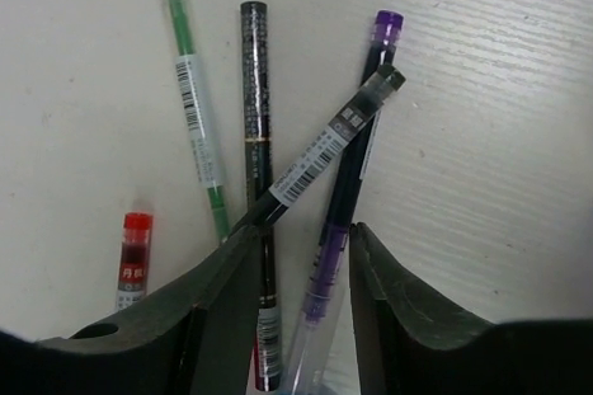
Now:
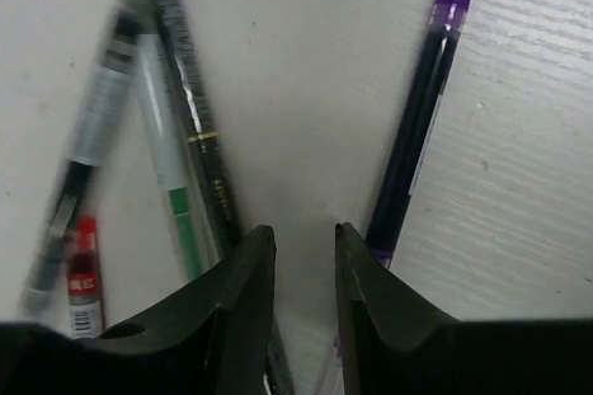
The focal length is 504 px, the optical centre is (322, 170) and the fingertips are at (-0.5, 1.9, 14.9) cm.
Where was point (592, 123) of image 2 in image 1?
[504, 117]
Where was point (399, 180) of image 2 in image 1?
[351, 168]
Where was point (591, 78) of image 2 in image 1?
[501, 81]
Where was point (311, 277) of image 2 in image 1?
[284, 256]
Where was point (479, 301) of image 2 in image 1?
[422, 268]
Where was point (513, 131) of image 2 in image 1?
[442, 125]
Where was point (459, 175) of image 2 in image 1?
[400, 163]
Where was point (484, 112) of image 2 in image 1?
[418, 110]
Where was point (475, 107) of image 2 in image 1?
[411, 106]
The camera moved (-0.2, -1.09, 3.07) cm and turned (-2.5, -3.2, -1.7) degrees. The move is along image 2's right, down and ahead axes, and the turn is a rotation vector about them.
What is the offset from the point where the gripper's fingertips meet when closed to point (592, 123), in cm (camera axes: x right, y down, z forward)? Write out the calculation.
Match in image 1: (504, 117)
Lens distortion: small
Corrected for the turn = (504, 117) rotated by (2.5, 3.2, 1.7) degrees = (539, 99)
Parallax in x = 539 − 592 = -53 px
Pixels from centre = 539 − 322 = 217 px
Depth = (focal length × move right − pixels from centre × move ahead) / parallax = (504 × (-0.2) − 217 × 3.07) / (-53) = (-100.8 − 666.19) / (-53) = -766.99 / (-53) = 14.5 cm
Right of the camera = (x − centre x) × depth / focal length = (592 − 322) × 14.5 / 504 = 7.8 cm
Down from the camera = (y − centre y) × depth / focal length = (123 − 170) × 14.5 / 504 = -1.4 cm
Offset = (right, down, depth) − fingertips = (7.8, -1.4, 14.5) − (-0.5, 1.9, 14.9) = (8.3, -3.3, -0.4) cm
Would closing now pinch that exact spot? no
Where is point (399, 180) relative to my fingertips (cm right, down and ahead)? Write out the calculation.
Match in image 1: (351, 168)
Lens distortion: small
Corrected for the turn = (351, 168) rotated by (2.5, 3.2, 1.7) degrees = (380, 147)
Parallax in y = 147 − 180 = -33 px
Pixels from centre = 147 − 170 = -23 px
Depth = (focal length × move down − pixels from centre × move ahead) / parallax = (504 × (-1.09) − (-23) × 3.07) / (-33) = (-549.36 − (-70.61)) / (-33) = -478.75 / (-33) = 14.5 cm
Right of the camera = (x − centre x) × depth / focal length = (399 − 322) × 14.5 / 504 = 2.2 cm
Down from the camera = (y − centre y) × depth / focal length = (180 − 170) × 14.5 / 504 = 0.3 cm
Offset = (right, down, depth) − fingertips = (2.2, 0.3, 14.5) − (-0.5, 1.9, 14.9) = (2.7, -1.6, -0.4) cm
Would closing now pinch that exact spot? maybe
